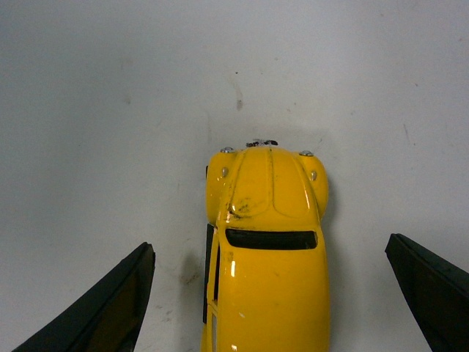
| TCP delta to the yellow beetle toy at (267, 220) | Right: 0.3 centimetres, up: 0.9 centimetres, forward: 0.2 centimetres. |
